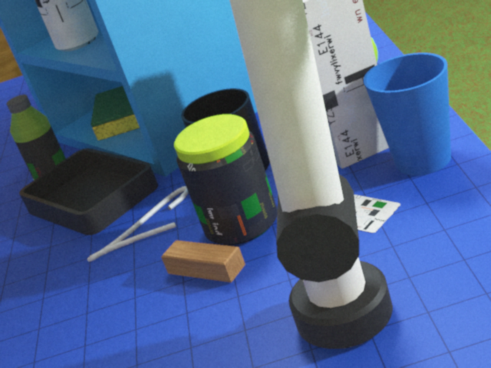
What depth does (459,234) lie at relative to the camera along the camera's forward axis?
80.2 centimetres

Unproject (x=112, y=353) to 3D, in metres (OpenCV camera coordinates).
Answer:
(-0.130, 0.166, 0.801)

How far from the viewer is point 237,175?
2.800 ft

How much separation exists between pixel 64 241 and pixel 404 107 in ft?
1.462

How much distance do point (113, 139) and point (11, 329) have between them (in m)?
0.383

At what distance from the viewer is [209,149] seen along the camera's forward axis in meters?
0.838

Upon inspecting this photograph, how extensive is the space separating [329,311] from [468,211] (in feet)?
0.698

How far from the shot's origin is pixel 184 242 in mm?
885

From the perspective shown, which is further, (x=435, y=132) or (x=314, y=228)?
(x=435, y=132)

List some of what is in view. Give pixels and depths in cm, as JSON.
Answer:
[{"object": "sponge", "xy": [113, 114], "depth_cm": 119.7}, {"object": "jar", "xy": [225, 179], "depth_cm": 85.1}]

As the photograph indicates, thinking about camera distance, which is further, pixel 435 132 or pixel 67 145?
pixel 67 145

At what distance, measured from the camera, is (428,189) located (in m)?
0.883

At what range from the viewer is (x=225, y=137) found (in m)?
0.850

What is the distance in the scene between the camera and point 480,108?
229.4cm

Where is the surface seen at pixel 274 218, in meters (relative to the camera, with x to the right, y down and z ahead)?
(0.032, 0.038, 0.906)

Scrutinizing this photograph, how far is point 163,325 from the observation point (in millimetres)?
816

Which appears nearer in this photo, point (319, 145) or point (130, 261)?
point (319, 145)

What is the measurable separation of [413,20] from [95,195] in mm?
2130
